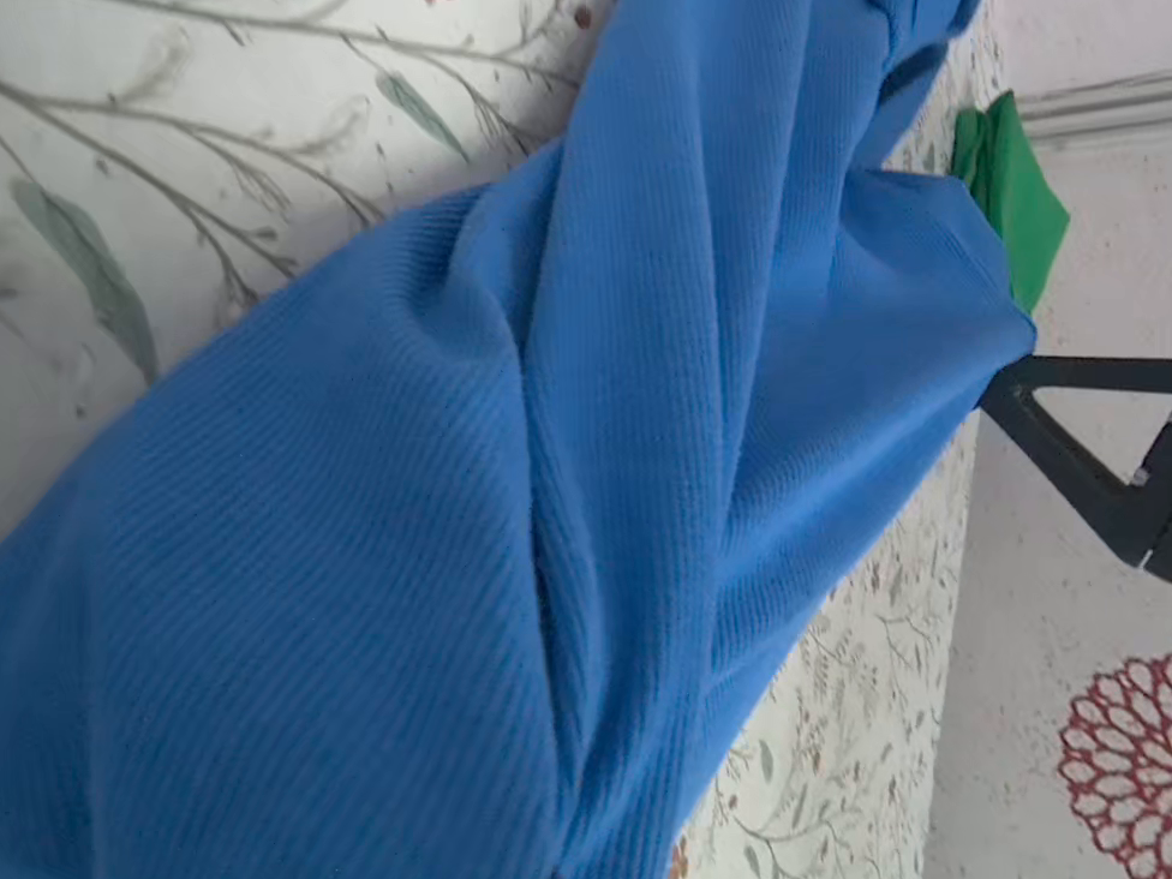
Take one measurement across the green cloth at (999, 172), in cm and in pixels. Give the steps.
Real span ≈ 13.6 cm
Opposite edges: (971, 110), (1047, 276)
Span in the image = sqrt((1047 - 971)^2 + (276 - 110)^2) = 183 px
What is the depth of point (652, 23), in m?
0.190
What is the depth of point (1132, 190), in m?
0.743
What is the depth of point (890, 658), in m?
0.486
